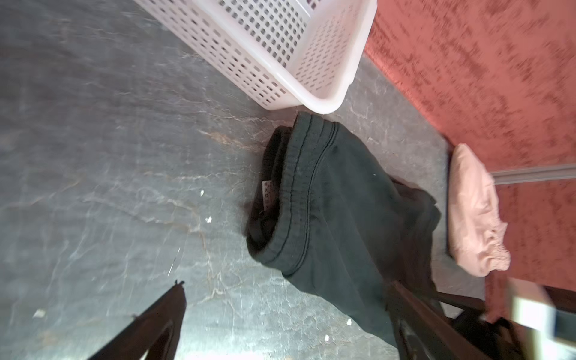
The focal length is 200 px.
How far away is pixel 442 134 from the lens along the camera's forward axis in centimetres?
61.1

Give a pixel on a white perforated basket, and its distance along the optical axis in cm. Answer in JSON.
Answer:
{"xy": [280, 52], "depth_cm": 30.3}

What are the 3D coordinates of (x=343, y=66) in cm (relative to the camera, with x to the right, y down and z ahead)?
(6.4, -11.6, 22.4)

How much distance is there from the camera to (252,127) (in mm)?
270

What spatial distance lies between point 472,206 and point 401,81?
1.243ft

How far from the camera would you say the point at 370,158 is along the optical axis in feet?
0.970

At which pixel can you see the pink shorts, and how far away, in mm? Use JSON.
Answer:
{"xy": [473, 214], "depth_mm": 570}

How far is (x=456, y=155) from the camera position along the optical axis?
0.567m

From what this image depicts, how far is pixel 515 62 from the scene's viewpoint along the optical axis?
1.303 feet

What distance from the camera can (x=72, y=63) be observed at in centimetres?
18.2

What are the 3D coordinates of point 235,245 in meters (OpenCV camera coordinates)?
(-0.059, 0.074, 0.239)

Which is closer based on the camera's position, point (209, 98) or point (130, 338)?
point (130, 338)

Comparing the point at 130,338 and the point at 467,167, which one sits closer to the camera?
the point at 130,338

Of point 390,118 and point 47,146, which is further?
point 390,118

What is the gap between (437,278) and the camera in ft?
1.587

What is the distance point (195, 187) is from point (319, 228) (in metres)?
0.151

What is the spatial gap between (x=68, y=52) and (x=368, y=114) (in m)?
0.433

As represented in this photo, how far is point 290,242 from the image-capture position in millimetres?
219

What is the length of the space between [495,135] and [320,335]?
0.706 metres
